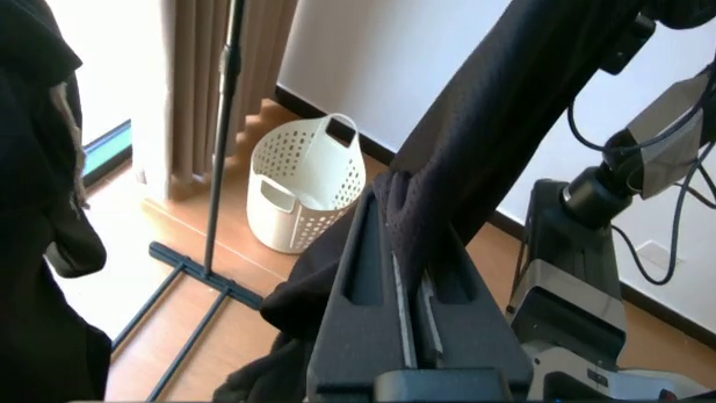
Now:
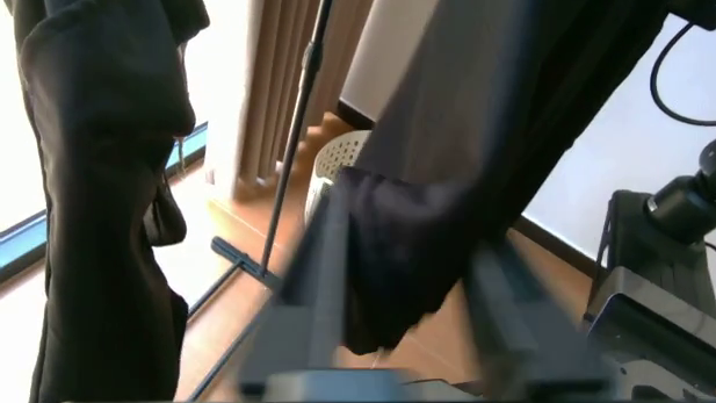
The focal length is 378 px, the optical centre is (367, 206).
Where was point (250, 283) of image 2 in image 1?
[194, 287]
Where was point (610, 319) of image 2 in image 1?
[528, 311]
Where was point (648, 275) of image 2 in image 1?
[562, 264]
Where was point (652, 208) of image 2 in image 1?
[567, 198]
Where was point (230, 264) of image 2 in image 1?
[171, 269]
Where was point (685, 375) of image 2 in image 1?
[590, 355]
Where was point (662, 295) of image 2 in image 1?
[573, 283]
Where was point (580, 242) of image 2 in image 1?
[519, 214]
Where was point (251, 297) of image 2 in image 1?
[196, 301]
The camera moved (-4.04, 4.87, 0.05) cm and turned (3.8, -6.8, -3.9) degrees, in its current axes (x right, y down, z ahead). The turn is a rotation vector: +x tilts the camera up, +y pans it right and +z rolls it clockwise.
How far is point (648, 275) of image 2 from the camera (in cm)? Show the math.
Match in image 1: (562, 264)
Lens distortion: small
With the camera's turn undone = (562, 264) rotated by (-3.8, 6.8, 3.9) degrees = (620, 311)
Shift in y = 311 - 275 = 36 px
Pixels from centre = 311 - 206 = 105 px
Depth = (focal length * move down - pixels from centre * move ahead) / shift = (378 * 4.87 - 105 * 0.05) / 36 = (1840.86 - 5.25) / 36 = 1835.61 / 36 = 51.0 cm
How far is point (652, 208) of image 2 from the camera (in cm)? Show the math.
Match in image 1: (567, 198)
Lens distortion: small
With the camera's turn undone = (567, 198) rotated by (-3.8, 6.8, 3.9) degrees = (628, 240)
Shift in y = 240 - 208 = 32 px
Pixels from centre = 240 - 206 = 34 px
Depth = (focal length * move down - pixels from centre * move ahead) / shift = (378 * 4.87 - 34 * 0.05) / 32 = (1840.86 - 1.7) / 32 = 1839.16 / 32 = 57.5 cm
